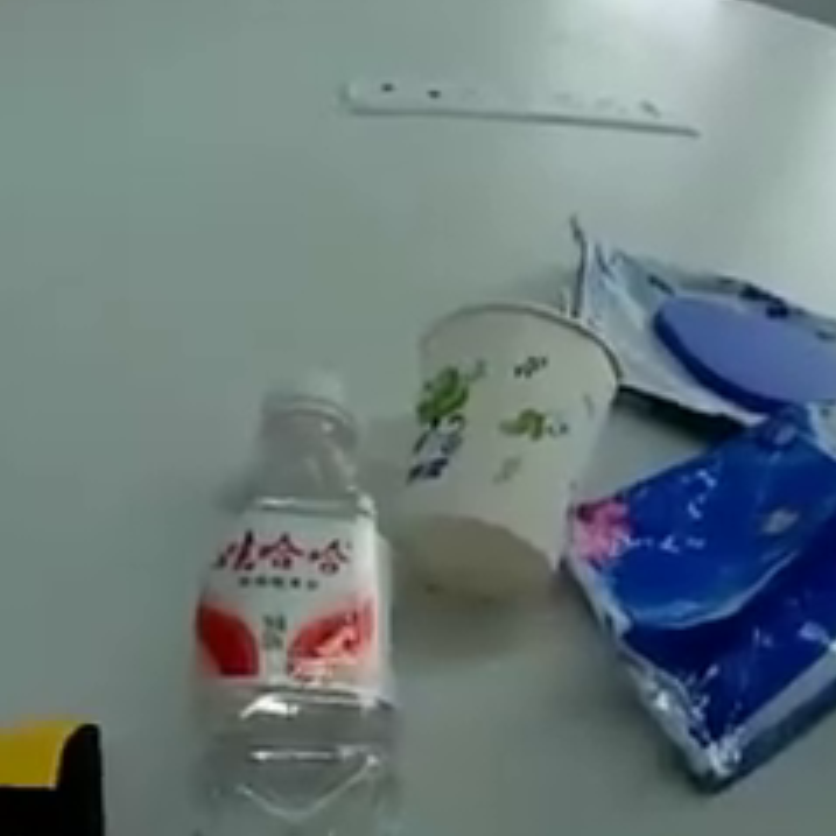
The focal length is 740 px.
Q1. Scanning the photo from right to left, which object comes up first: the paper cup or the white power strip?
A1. the paper cup

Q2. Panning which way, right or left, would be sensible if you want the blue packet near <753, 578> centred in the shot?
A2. right

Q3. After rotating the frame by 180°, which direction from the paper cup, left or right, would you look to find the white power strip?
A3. right

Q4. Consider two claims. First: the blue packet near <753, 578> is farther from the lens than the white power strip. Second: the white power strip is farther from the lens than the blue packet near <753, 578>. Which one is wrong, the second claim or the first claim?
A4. the first claim

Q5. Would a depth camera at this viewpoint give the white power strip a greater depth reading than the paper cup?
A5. yes

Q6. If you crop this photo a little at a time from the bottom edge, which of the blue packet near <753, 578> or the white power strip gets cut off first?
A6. the blue packet

